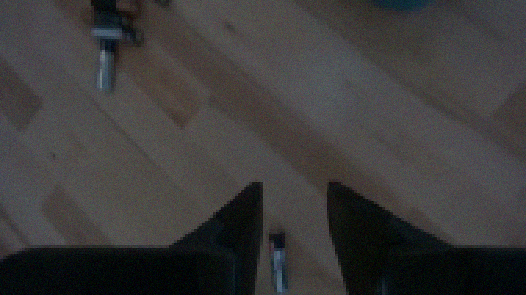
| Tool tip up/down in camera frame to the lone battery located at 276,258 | down |
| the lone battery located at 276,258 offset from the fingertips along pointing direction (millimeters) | 81 |
